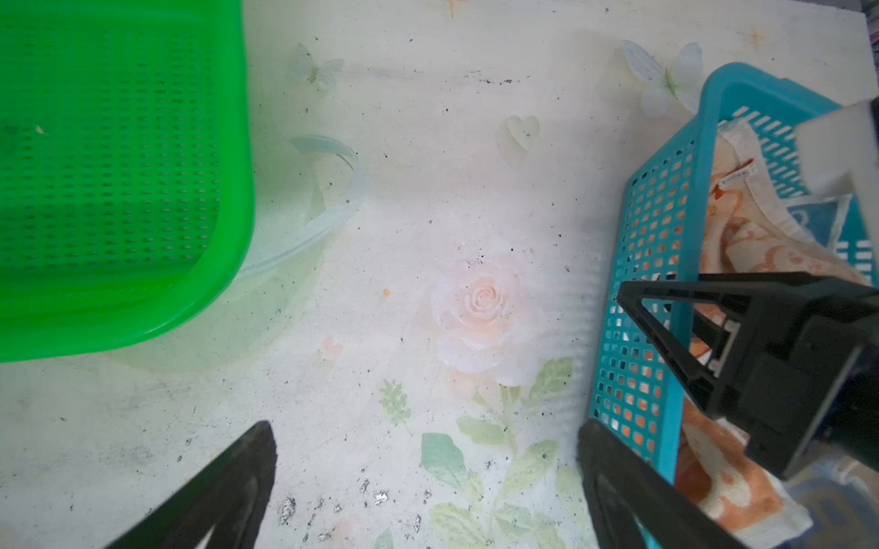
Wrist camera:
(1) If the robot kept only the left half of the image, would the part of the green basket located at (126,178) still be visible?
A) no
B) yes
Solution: B)
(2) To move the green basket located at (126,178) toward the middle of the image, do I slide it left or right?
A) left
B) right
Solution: B)
